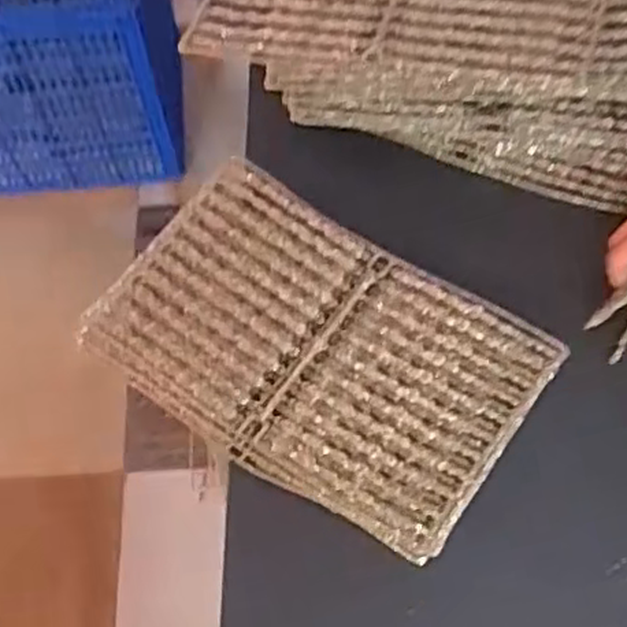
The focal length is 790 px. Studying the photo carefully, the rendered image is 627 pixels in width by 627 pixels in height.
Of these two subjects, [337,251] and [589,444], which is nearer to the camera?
[589,444]

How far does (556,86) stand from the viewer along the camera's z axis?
28.55 inches

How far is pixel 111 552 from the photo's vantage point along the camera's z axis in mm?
1462

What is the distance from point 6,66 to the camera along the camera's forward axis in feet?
4.942

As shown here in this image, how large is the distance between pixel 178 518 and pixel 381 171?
2.504 ft

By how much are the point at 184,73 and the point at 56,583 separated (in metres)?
0.999

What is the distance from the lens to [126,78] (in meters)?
1.547

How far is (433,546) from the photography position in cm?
58.7

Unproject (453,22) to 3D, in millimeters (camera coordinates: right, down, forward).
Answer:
(121, -235, 738)

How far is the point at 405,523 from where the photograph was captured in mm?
596

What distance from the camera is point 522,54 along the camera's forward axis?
0.710 meters

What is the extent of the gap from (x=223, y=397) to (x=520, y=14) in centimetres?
41.1

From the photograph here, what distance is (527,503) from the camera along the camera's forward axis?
60.7 centimetres

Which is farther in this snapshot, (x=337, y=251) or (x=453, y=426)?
(x=337, y=251)

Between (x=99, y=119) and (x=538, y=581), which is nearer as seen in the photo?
(x=538, y=581)

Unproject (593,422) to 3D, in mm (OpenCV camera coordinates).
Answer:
(236, 94, 649)

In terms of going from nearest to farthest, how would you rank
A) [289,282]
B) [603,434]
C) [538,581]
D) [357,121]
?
[538,581] < [603,434] < [289,282] < [357,121]

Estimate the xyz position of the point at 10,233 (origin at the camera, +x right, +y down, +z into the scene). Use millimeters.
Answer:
(-621, -144, 1727)

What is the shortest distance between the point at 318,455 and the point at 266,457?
4.2cm

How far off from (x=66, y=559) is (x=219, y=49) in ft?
3.457

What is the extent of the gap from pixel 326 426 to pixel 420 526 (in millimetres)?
111

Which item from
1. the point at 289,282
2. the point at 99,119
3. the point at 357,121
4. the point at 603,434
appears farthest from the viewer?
the point at 99,119

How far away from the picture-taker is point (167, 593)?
1.282 m
